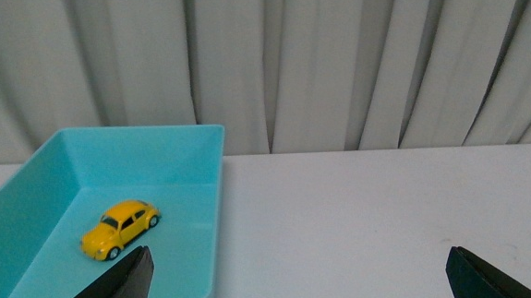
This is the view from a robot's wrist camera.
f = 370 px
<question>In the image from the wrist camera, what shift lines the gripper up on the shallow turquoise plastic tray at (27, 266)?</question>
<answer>11.2 inches to the left, 9.6 inches down</answer>
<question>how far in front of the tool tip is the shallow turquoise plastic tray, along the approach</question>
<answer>9.5 inches</answer>
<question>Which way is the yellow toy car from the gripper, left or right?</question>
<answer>left</answer>
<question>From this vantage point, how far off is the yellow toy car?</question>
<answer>17.5 inches</answer>
